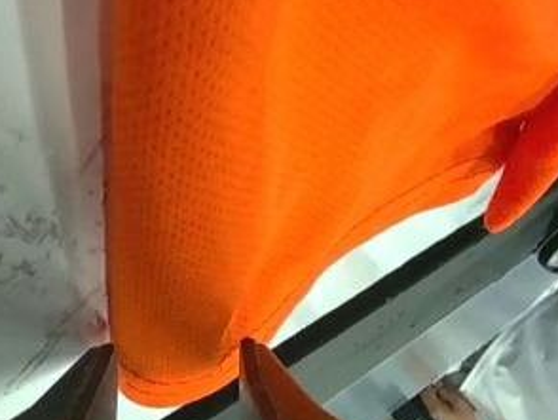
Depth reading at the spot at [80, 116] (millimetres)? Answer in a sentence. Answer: The camera's distance to the spot at [80, 116] comes out to 91 mm.
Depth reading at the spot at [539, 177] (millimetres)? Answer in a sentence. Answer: The camera's distance to the spot at [539, 177] comes out to 186 mm.
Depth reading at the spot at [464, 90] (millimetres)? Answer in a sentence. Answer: The camera's distance to the spot at [464, 90] comes out to 154 mm.
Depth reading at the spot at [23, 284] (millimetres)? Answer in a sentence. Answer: The camera's distance to the spot at [23, 284] comes out to 111 mm.
